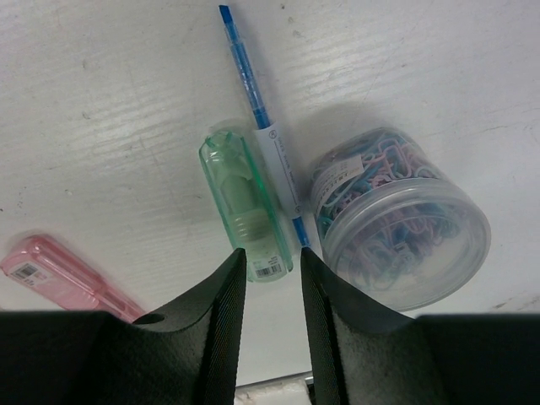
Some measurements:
From the gripper's fingertips, is the blue pen seen at [268, 138] at most 80 millimetres away in a straight line?
a. Yes b. No
a
Are my jaws positioned on the right of the pink-capped bottle seen at [42, 265]?
a. Yes b. No
a
Picture-wise, does getting the pink-capped bottle seen at [42, 265] to the blue pen seen at [268, 138] require moving it down or up?
a. down b. up
b
